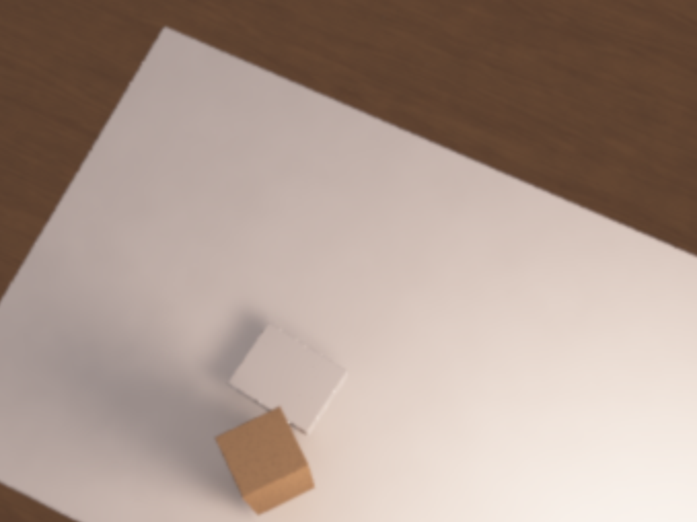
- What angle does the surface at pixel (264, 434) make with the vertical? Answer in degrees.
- 90°.
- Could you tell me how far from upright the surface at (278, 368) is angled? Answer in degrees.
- 90°.
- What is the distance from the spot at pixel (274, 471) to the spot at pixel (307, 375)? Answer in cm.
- 16.8 centimetres.
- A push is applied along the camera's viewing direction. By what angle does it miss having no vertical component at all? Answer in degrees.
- 70°.
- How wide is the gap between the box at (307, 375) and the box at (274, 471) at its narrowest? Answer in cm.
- 0.8 centimetres.
